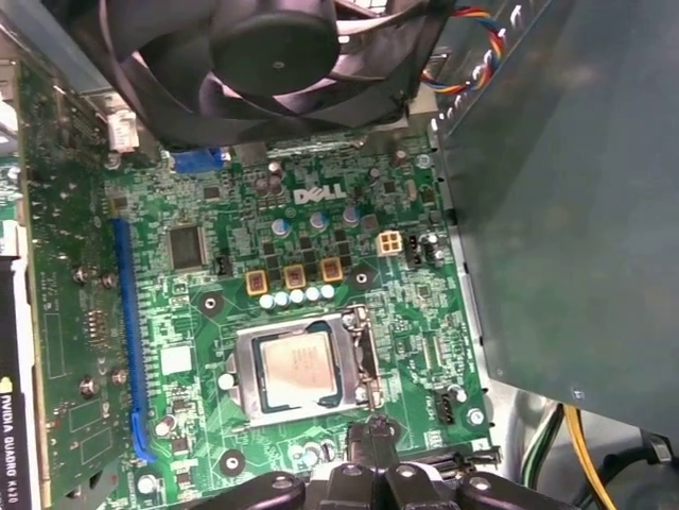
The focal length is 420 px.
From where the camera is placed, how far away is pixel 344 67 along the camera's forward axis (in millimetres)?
163

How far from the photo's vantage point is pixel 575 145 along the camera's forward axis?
12.7 centimetres

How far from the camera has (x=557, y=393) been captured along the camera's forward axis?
0.521ft

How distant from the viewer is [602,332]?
0.422ft

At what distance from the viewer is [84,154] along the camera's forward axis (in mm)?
177

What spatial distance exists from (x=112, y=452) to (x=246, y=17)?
16.1 cm

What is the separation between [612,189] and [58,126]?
0.192m

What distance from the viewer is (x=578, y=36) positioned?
0.389 feet

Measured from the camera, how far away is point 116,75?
0.115 metres

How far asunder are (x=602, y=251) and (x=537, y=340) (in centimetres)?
5.6

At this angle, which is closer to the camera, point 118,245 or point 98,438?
point 98,438

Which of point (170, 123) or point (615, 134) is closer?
point (615, 134)

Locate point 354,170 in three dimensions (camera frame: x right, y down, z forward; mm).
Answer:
(8, -47, 220)

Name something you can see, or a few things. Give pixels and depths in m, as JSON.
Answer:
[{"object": "green motherboard", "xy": [202, 319], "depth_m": 0.203}, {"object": "cpu", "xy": [299, 367], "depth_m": 0.197}, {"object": "grey metal box", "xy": [563, 213], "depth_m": 0.138}, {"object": "black fan", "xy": [264, 52], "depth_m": 0.115}]

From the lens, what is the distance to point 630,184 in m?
0.109

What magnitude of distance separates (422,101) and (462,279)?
0.093 meters

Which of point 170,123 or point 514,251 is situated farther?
point 514,251

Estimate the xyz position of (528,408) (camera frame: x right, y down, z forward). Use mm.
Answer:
(99, 77, 217)
